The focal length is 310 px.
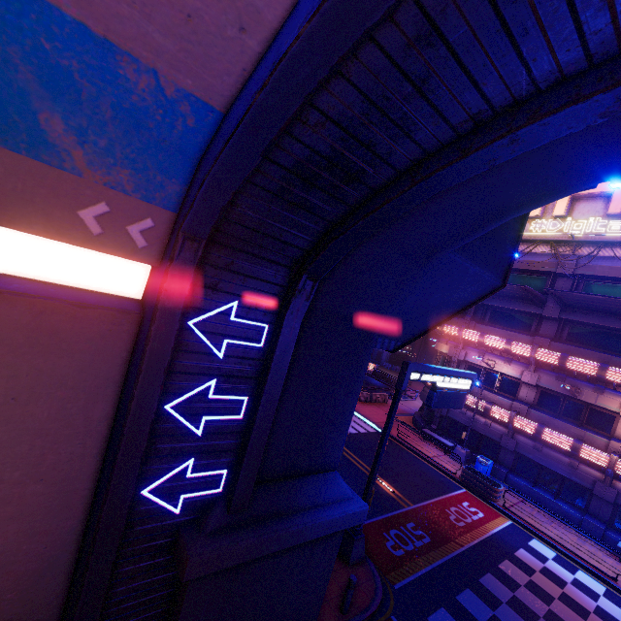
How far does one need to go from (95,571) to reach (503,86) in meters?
8.00

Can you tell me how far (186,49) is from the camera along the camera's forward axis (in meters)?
2.84

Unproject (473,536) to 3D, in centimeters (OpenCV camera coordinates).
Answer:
(771, 1063, 1463)

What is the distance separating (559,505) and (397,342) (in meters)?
16.8

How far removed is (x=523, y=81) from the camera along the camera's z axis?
286cm

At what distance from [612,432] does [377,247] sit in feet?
71.5

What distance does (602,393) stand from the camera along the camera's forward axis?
59.5ft

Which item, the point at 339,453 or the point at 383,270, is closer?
the point at 383,270

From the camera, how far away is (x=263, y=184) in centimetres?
412

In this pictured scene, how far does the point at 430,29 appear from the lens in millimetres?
2506

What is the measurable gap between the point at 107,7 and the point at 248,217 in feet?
7.97

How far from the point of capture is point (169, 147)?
3.77 metres

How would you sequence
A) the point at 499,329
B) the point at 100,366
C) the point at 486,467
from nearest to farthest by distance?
the point at 100,366
the point at 486,467
the point at 499,329

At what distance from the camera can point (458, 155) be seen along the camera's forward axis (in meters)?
3.49

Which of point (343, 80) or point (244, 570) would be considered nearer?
point (343, 80)

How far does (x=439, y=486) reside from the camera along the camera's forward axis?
60.3ft

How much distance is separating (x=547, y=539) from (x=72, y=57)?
23.7 m

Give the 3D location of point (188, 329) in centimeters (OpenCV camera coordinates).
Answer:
(-193, 30, 491)

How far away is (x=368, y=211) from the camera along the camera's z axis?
4.45m

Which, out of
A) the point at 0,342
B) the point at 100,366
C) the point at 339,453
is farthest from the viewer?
the point at 339,453

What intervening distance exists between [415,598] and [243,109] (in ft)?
47.1

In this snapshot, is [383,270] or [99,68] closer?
[99,68]

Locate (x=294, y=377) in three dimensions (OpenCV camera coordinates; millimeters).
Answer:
(-330, 1391, 6402)
